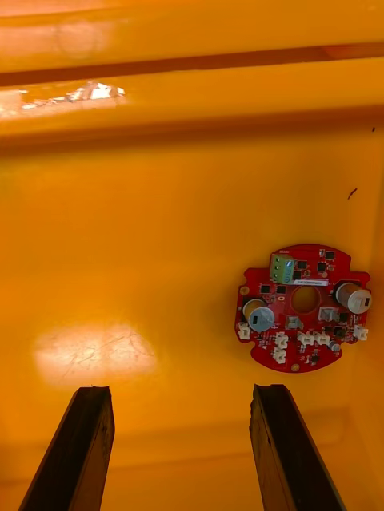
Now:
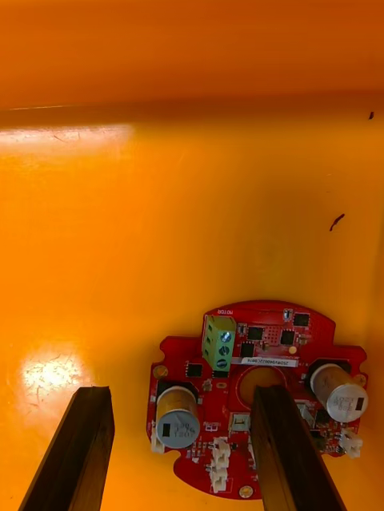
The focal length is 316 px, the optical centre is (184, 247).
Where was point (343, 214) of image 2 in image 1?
[356, 188]
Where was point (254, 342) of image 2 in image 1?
[301, 270]
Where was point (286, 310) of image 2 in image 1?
[321, 250]
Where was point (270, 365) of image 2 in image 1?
[311, 284]
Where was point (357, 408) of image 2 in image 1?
[365, 304]
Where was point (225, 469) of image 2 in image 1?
[284, 349]
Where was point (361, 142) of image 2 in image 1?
[367, 145]
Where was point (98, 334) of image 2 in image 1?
[204, 269]
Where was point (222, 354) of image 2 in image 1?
[287, 274]
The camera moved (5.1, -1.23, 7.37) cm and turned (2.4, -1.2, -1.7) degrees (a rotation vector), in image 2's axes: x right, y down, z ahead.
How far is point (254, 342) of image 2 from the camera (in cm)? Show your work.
Match in image 1: (301, 270)
Lens distortion: small
Without the rotation = (301, 270) rotated by (-2.4, 1.2, 1.7) degrees = (308, 287)
Shift in y = 287 - 342 = -55 px
Pixels from centre = 287 - 247 = 40 px
Depth = (focal length * move down - pixels from centre * move ahead) / shift = (316 * (-1.23) - 40 * 7.37) / (-55) = (-388.68 - 294.8) / (-55) = -683.48 / (-55) = 12.4 cm
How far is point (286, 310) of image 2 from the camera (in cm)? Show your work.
Match in image 1: (321, 250)
Lens distortion: small
Without the rotation = (321, 250) rotated by (-2.4, 1.2, 1.7) degrees = (329, 268)
Shift in x = 329 - 286 = 43 px
Pixels from centre = 329 - 184 = 145 px
Depth = (focal length * move right - pixels from centre * move ahead) / shift = (316 * 5.1 - 145 * 7.37) / 43 = (1611.6 - 1068.65) / 43 = 542.95 / 43 = 12.6 cm
